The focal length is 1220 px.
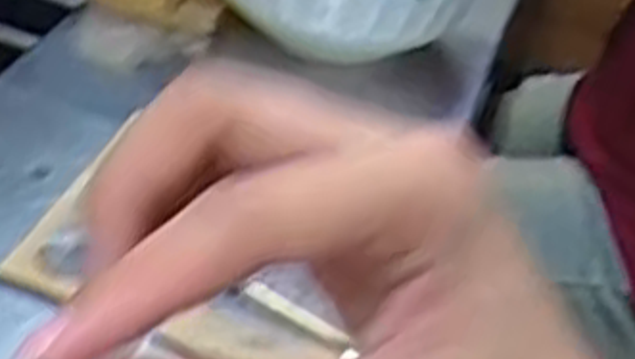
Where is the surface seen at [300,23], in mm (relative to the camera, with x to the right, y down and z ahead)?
(-10, -86, 676)

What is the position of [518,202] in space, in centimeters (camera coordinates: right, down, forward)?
(13.2, 1.5, 80.1)

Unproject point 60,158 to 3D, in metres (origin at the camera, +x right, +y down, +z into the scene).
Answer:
(-0.124, -0.010, 0.591)

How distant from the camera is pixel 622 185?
2.663 feet

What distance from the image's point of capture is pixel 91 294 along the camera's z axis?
214 mm

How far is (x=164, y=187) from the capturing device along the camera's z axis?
239 mm

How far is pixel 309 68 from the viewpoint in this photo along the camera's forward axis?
741 millimetres

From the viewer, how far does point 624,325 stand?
796mm

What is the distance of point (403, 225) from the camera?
23.4 centimetres

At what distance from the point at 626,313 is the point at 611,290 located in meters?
0.021

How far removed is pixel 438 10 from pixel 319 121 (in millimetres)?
416

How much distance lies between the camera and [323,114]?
26.1cm

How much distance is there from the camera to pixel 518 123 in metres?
1.116

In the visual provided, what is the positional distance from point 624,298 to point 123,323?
614 millimetres

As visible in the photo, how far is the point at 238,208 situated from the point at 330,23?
0.460 metres

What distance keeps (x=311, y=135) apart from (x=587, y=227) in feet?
1.841

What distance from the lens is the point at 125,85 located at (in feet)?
2.147
